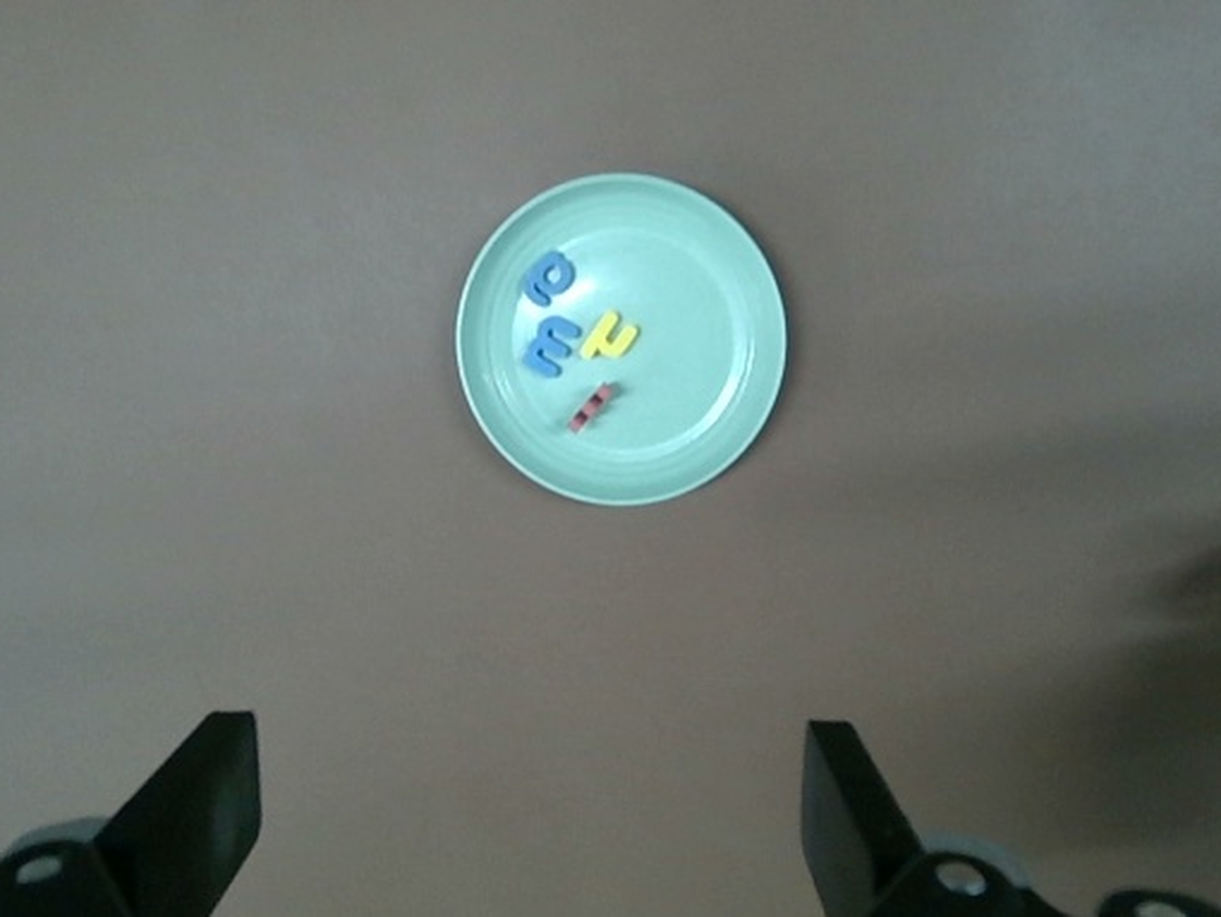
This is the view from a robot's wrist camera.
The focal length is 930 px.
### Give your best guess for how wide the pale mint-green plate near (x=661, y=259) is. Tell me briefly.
The pale mint-green plate near (x=661, y=259): about 19.9 centimetres.

